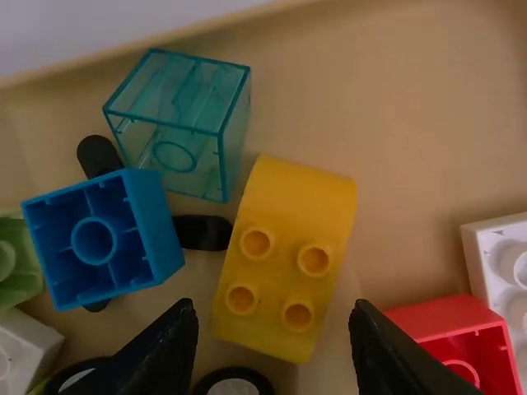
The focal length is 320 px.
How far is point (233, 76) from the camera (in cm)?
9.5
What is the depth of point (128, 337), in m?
0.118
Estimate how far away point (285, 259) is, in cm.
9.0
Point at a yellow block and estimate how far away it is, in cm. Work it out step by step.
Pixel: (276, 272)
Opposite edges: (258, 352), (310, 167)
Apparent span = √((310 - 258)² + (352 - 167)²) = 192 px
Real span ≈ 5.7 cm
Depth = focal length × real span / apparent span = 320 × 5.7 / 192 = 9.5 cm
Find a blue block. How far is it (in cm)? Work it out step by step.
Pixel: (110, 239)
Opposite edges: (87, 181), (122, 294)
Apparent span = √((122 - 87)² + (294 - 181)²) = 118 px
Real span ≈ 3.2 cm
Depth = focal length × real span / apparent span = 320 × 3.2 / 118 = 8.7 cm
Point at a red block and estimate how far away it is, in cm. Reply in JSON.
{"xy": [449, 330], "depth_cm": 8.9}
